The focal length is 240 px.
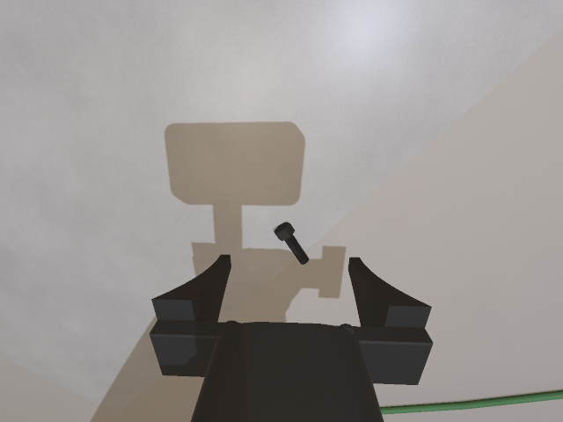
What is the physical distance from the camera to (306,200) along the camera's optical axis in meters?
0.129

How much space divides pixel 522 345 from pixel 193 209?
0.761 ft

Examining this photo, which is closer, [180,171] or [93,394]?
[180,171]

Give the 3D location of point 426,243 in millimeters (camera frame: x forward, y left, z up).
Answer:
(135, -81, -18)

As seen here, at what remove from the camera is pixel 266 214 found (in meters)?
0.134

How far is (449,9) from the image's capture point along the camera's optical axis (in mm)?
92

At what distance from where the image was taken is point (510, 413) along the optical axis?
0.192 meters

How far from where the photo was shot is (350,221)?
0.436 feet

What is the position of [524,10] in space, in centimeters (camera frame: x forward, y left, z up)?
(9.0, -9.2, 7.6)

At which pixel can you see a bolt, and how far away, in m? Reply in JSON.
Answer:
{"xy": [287, 236], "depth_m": 0.128}

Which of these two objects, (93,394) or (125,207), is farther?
(93,394)

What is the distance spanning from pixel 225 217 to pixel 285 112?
0.065 meters

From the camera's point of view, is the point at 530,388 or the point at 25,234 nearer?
the point at 25,234

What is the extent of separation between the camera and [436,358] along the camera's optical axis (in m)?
0.172

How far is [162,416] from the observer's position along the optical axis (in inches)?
9.25

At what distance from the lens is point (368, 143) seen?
115mm

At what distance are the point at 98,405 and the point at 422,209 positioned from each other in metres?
0.338

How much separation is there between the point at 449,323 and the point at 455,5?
173mm
